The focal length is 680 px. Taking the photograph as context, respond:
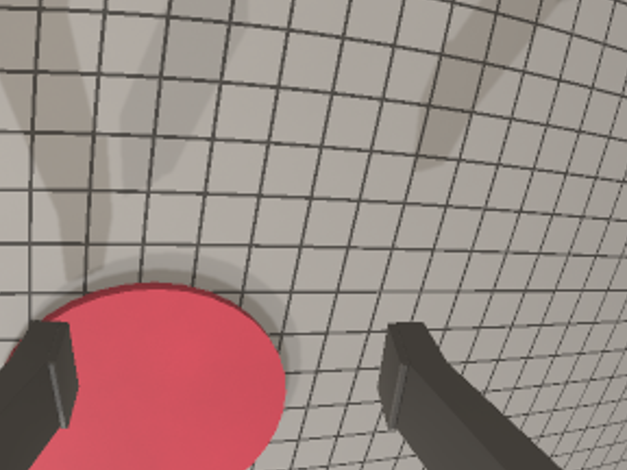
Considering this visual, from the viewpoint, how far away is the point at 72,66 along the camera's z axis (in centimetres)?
15.1

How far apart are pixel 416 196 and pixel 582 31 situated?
2.99 inches

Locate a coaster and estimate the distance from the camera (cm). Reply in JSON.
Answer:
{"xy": [160, 399], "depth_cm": 19.8}

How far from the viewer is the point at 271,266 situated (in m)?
0.196

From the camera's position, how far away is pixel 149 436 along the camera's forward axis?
0.667 ft

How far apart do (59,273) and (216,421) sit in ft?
0.237

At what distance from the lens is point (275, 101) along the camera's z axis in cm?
17.4

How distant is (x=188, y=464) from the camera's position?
0.215 metres

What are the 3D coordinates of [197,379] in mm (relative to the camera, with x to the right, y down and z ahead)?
(-35, 44, 200)

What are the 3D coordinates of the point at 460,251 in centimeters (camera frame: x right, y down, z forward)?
(4.8, 0.5, 21.9)

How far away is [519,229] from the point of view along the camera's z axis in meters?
0.225

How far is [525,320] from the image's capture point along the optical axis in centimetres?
24.7

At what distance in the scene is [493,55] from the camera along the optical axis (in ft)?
0.626
